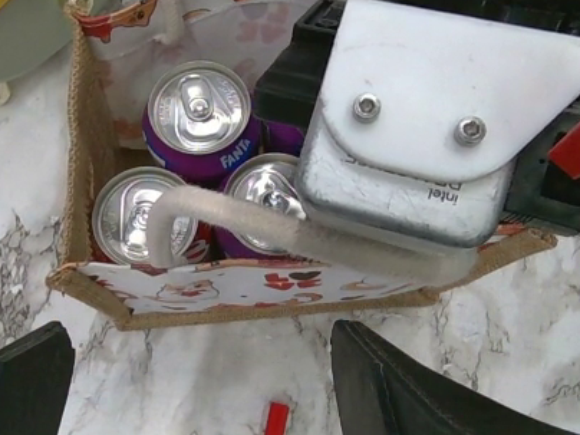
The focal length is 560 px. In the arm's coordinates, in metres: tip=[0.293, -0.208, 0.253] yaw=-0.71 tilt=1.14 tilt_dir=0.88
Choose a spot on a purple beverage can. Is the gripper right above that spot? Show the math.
Purple beverage can: at (201, 131)
Going straight down, the gripper lands at: (231, 386)
Gap right in the picture ≈ -0.011 m
Gap up in the picture ≈ 0.123 m
Picture right, in the arm's axes = (cos(yaw), sin(yaw)) = (cos(-0.71), sin(-0.71)) = (0.758, -0.652)
Picture up, in the arm's axes = (-sin(yaw), cos(yaw)) = (0.652, 0.758)
Move = gap right × picture right + gap up × picture up = -0.011 × (0.758, -0.652) + 0.123 × (0.652, 0.758) = (0.072, 0.100) m
New position = tip + move = (0.293, -0.208) + (0.072, 0.100) = (0.365, -0.108) m
Length of the move = √(0.072² + 0.100²) = 0.123 m
Lined up (within 0.02 m)? 0.123 ≥ 0.02, so no
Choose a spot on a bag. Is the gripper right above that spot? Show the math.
Bag: at (230, 12)
Going straight down, the gripper lands at: (231, 386)
Gap right in the picture ≈ 0.006 m
Gap up in the picture ≈ 0.197 m
Picture right, in the arm's axes = (cos(yaw), sin(yaw)) = (cos(-0.71), sin(-0.71)) = (0.758, -0.652)
Picture up, in the arm's axes = (-sin(yaw), cos(yaw)) = (0.652, 0.758)
Move = gap right × picture right + gap up × picture up = 0.006 × (0.758, -0.652) + 0.197 × (0.652, 0.758) = (0.133, 0.145) m
New position = tip + move = (0.293, -0.208) + (0.133, 0.145) = (0.426, -0.063) m
Length of the move = √(0.133² + 0.145²) = 0.197 m
Lined up (within 0.02 m)? 0.197 ≥ 0.02, so no
